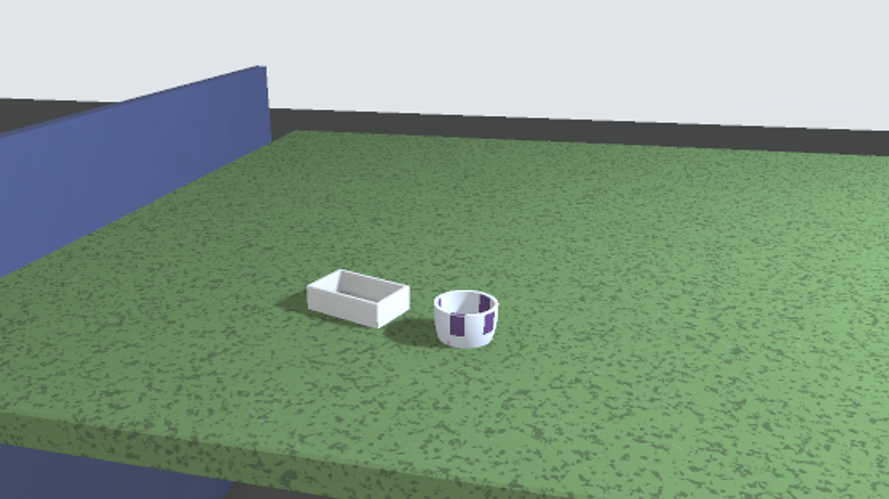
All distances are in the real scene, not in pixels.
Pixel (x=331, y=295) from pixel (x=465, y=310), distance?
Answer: 0.11 meters
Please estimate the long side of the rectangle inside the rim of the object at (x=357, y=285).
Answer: 0.07 meters
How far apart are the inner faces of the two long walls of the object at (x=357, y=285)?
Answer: 0.04 meters
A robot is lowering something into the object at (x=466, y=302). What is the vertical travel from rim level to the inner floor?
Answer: 0.03 meters
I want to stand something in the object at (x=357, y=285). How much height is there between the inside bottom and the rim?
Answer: 0.02 meters
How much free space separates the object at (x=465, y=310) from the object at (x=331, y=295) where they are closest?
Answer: 0.04 meters
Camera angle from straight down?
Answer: 70 deg
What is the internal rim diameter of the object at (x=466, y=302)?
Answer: 0.04 meters
